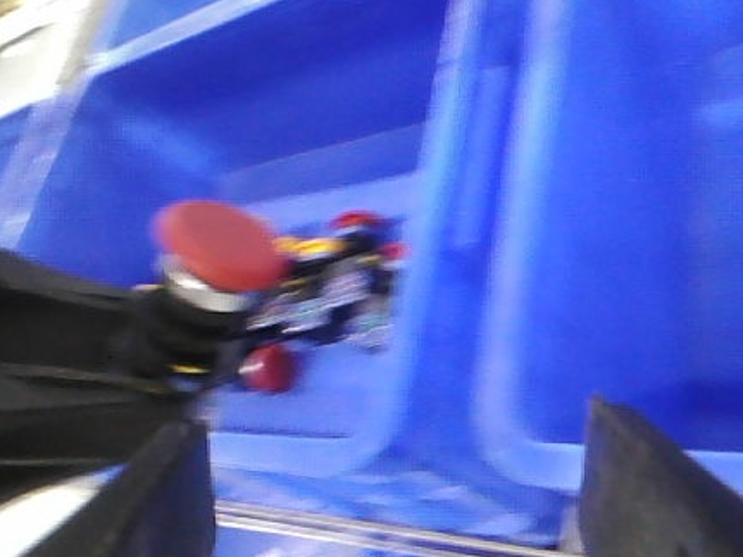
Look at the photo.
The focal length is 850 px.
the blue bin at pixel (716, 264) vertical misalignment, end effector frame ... down by 100 mm
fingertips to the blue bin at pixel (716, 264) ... 386 mm
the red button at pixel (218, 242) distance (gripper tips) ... 135 mm
